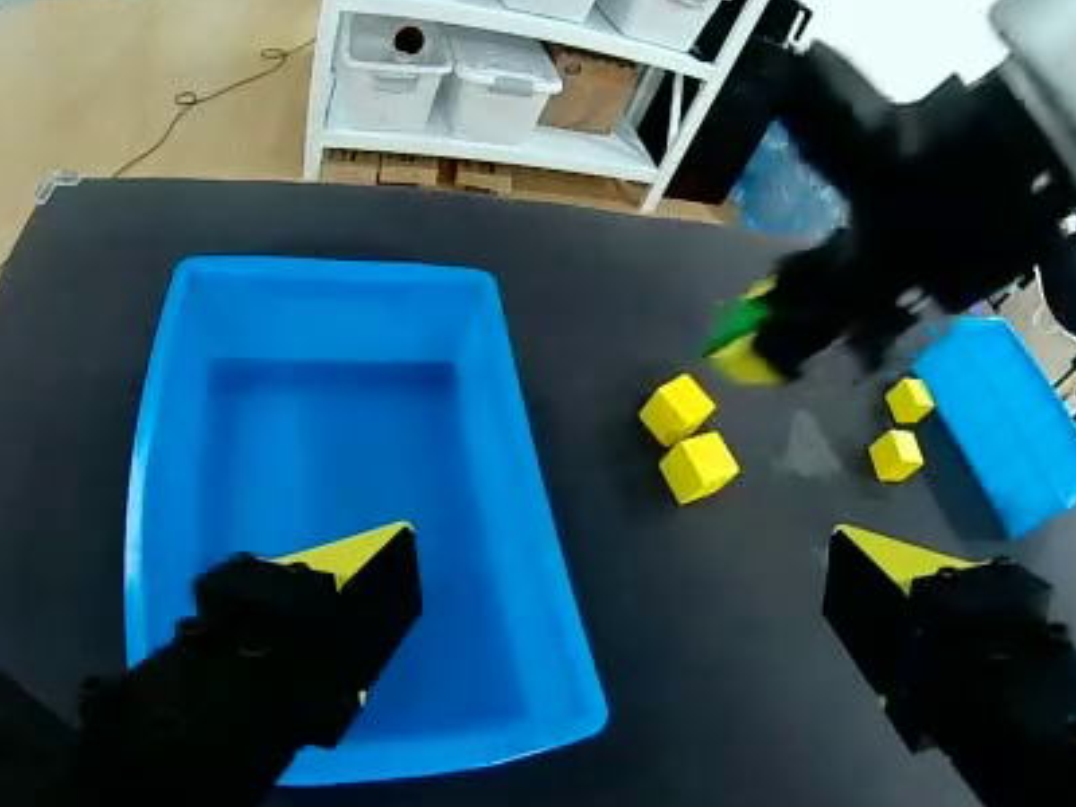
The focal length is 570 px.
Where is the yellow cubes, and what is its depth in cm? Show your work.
Pixel: (676, 407)
Edge pixels: (650, 429), (701, 390)
Apparent size = √((701 − 650)² + (429 − 390)²) = 64 px
True size ≈ 4.1 cm
Distance = focal length × true size / apparent size = 570 × 4.1 / 64 = 36.5 cm
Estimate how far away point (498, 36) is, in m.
1.519
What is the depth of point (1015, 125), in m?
0.147
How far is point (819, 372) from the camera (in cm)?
47.4
